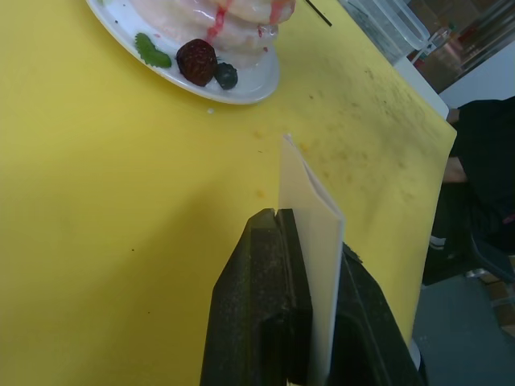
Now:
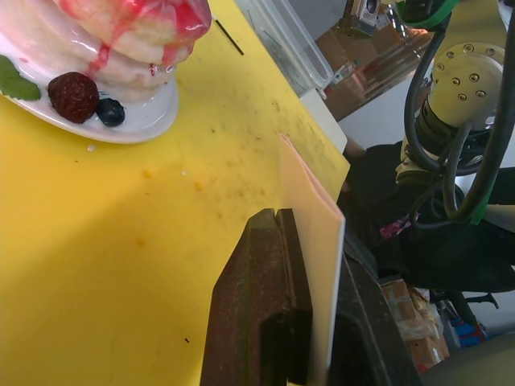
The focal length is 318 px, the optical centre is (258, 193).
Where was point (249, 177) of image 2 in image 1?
[351, 141]
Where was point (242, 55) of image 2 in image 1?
[330, 26]
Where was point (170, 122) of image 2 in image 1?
[274, 86]
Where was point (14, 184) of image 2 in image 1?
[158, 137]
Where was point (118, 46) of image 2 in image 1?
[233, 7]
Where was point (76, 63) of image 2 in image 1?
[197, 32]
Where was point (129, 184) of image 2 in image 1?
[245, 142]
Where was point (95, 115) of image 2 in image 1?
[213, 78]
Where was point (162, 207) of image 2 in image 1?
[274, 163]
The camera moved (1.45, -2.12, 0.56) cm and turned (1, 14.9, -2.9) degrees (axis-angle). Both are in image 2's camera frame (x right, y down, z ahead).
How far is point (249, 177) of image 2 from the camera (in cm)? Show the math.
In image 1: (351, 141)
Lens distortion: small
Corrected for the turn = (351, 141) rotated by (-1, -14.9, 2.9) degrees = (268, 151)
Shift in y = 151 - 177 = -26 px
Pixels from centre = 151 - 193 = -42 px
Depth = (focal length * move down - pixels from centre * move ahead) / shift = (318 * (-2.12) - (-42) * 0.56) / (-26) = (-674.16 - (-23.52)) / (-26) = -650.64 / (-26) = 25.0 cm
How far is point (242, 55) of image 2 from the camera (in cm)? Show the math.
In image 1: (330, 26)
Lens distortion: small
Corrected for the turn = (330, 26) rotated by (-1, -14.9, 2.9) degrees = (254, 39)
Shift in y = 39 - 55 = -16 px
Pixels from centre = 39 - 193 = -154 px
Depth = (focal length * move down - pixels from centre * move ahead) / shift = (318 * (-2.12) - (-154) * 0.56) / (-16) = (-674.16 - (-86.24)) / (-16) = -587.92 / (-16) = 36.7 cm
